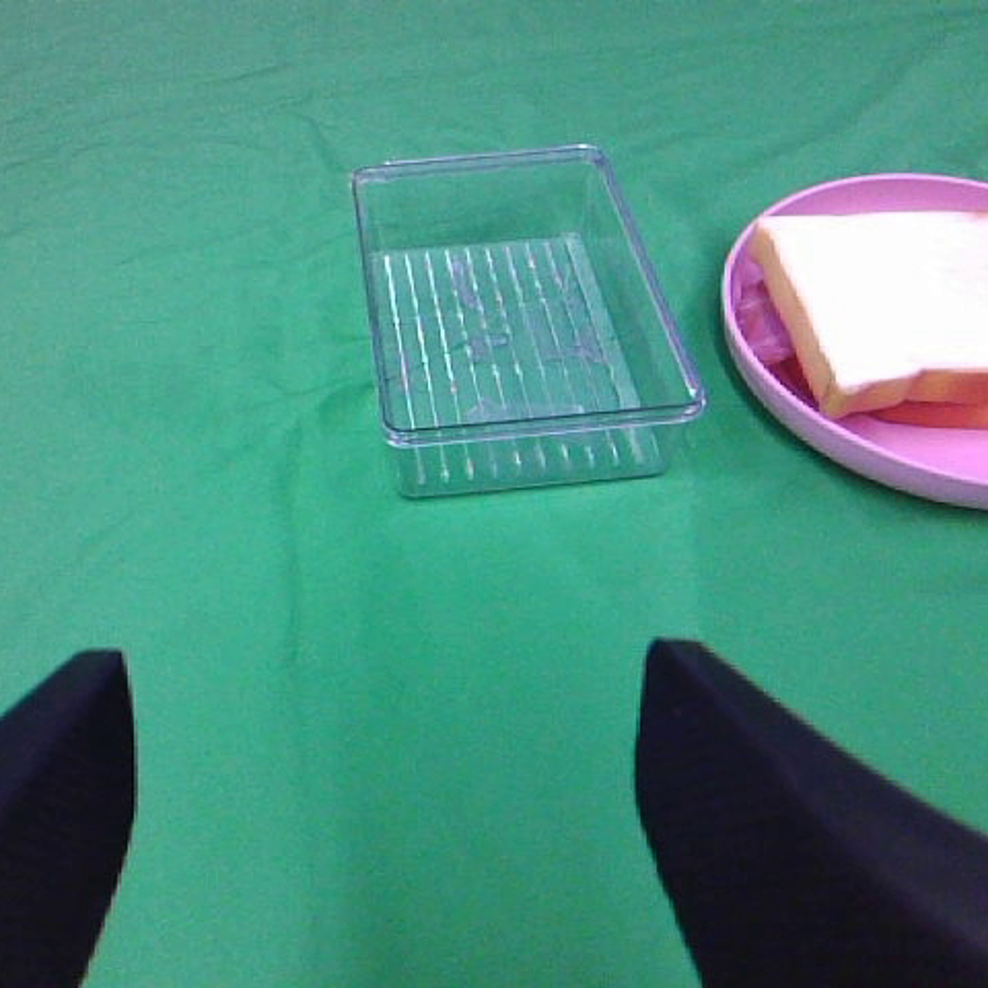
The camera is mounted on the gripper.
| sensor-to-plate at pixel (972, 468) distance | 17.4 in |
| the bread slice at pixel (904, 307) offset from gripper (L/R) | 9.1 in to the right |
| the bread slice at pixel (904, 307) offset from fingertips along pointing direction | 13.0 in |
